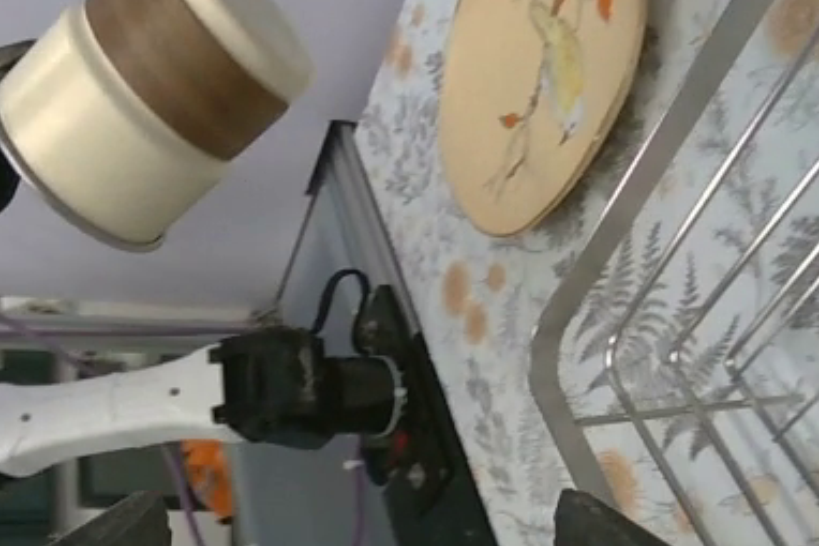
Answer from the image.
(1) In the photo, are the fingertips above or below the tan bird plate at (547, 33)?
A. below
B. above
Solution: A. below
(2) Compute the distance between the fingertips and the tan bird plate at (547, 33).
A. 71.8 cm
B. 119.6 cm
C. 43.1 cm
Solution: C. 43.1 cm
